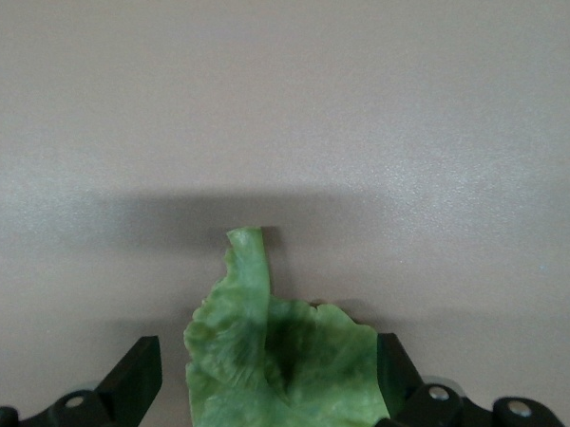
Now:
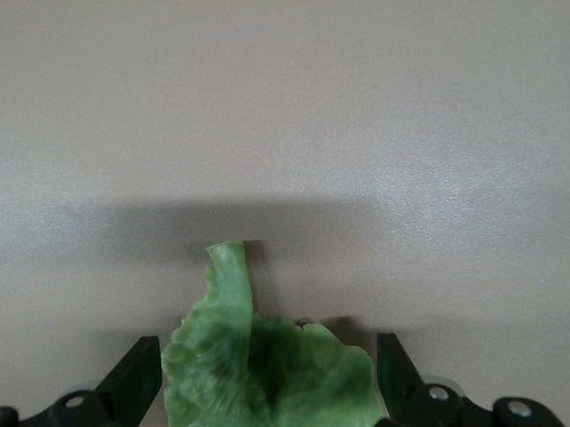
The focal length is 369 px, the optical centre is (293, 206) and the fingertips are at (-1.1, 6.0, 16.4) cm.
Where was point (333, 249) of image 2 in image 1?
[346, 234]
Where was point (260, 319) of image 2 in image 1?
[276, 300]
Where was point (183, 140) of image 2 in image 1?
[203, 131]
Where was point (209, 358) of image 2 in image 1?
[229, 335]
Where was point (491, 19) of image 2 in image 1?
[500, 16]
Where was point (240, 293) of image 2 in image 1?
[259, 275]
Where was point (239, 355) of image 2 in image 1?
[258, 333]
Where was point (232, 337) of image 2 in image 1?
[250, 316]
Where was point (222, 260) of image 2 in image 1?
[242, 244]
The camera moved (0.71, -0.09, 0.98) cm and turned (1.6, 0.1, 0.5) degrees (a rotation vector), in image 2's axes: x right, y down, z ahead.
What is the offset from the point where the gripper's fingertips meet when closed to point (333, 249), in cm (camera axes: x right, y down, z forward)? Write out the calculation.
In image 1: (346, 234)
Lens distortion: small
Corrected for the turn = (346, 234) rotated by (-1.6, -0.1, -0.5) degrees = (346, 244)
Disparity in x = 346 - 333 = 13 px
Pixels from centre = 346 - 293 = 53 px
Depth = (focal length * move right - pixels from centre * move ahead) / disparity = (369 * 0.71 - 53 * 0.98) / 13 = (261.99 - 51.94) / 13 = 210.05 / 13 = 16.2 cm
Right of the camera = (x - centre x) * depth / focal length = (333 - 293) * 16.2 / 369 = 1.8 cm
Down from the camera = (y - centre y) * depth / focal length = (249 - 206) * 16.2 / 369 = 1.9 cm
From the fingertips = (right, down, depth) - fingertips = (1.8, 1.9, 16.2) - (-1.1, 6.0, 16.4) = (2.9, -4.1, -0.2) cm
Would closing now pinch that exact spot? no
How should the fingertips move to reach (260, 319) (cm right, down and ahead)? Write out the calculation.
In image 1: (276, 300)
Lens distortion: small
Corrected for the turn = (276, 300) rotated by (-1.6, -0.1, -0.5) degrees = (276, 311)
Disparity in x = 276 - 260 = 16 px
Pixels from centre = 276 - 293 = -17 px
Depth = (focal length * move right - pixels from centre * move ahead) / disparity = (369 * 0.71 - (-17) * 0.98) / 16 = (261.99 - (-16.66)) / 16 = 278.65 / 16 = 17.4 cm
Right of the camera = (x - centre x) * depth / focal length = (260 - 293) * 17.4 / 369 = -1.6 cm
Down from the camera = (y - centre y) * depth / focal length = (319 - 206) * 17.4 / 369 = 5.3 cm
From the fingertips = (right, down, depth) - fingertips = (-1.6, 5.3, 17.4) - (-1.1, 6.0, 16.4) = (-0.5, -0.7, 1.0) cm
Would closing now pinch that exact spot? maybe
